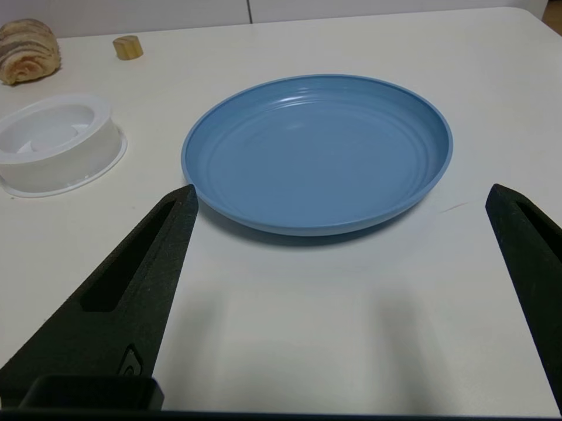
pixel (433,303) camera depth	8 in.
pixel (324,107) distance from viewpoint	14 in.
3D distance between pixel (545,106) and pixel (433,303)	10 in.
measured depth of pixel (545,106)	13 in.
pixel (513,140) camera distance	12 in.
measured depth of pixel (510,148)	12 in.
